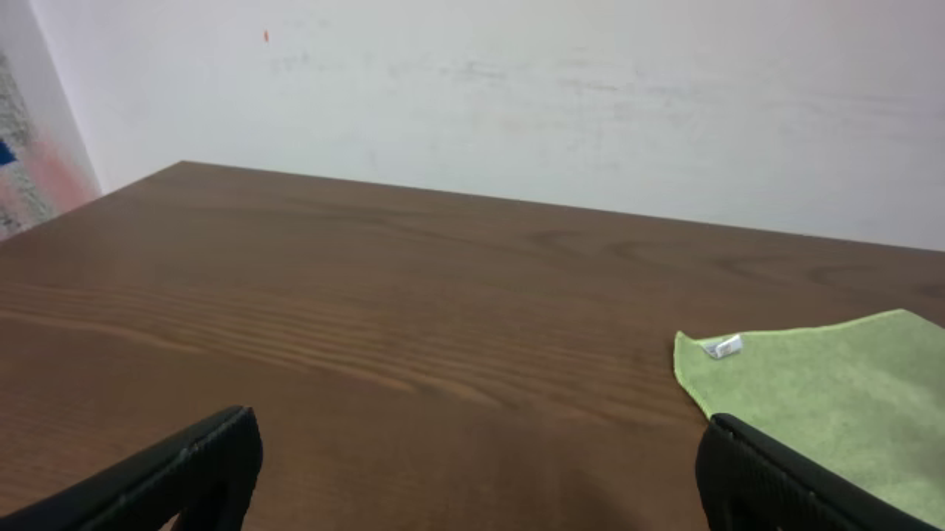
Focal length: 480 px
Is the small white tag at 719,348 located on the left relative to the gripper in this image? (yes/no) No.
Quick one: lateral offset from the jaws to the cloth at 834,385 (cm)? 26.6 centimetres to the right.
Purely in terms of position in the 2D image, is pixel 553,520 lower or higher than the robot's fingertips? Lower.
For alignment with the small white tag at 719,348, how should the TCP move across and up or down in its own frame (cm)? 19.5 centimetres to the right / 15.5 centimetres down.
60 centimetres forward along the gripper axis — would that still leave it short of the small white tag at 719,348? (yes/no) No.
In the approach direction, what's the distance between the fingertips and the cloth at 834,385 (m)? 0.207 metres.
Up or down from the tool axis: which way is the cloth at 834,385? Down.
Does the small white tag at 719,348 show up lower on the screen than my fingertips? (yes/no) No.
